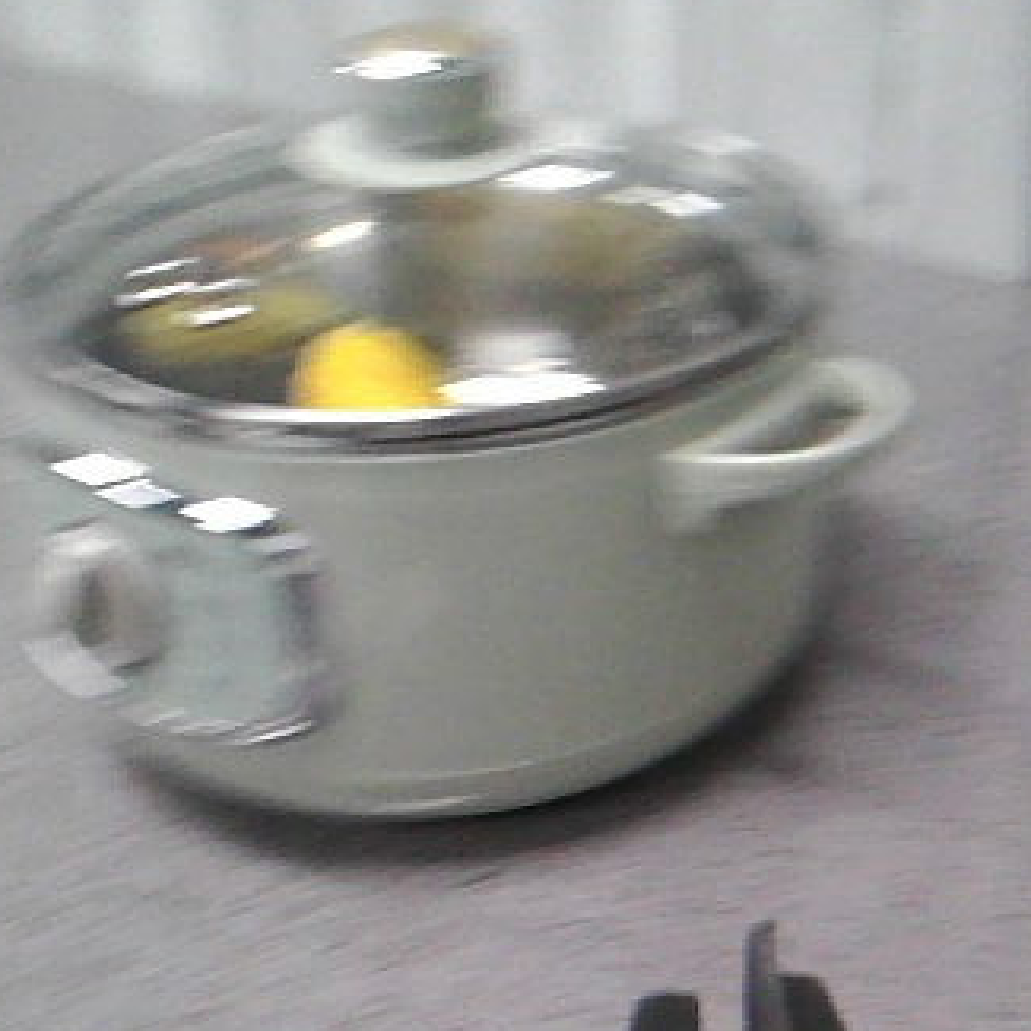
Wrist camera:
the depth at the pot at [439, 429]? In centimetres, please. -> 37.3
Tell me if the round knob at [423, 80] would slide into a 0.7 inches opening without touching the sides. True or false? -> False.
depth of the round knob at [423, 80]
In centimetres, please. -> 42.1
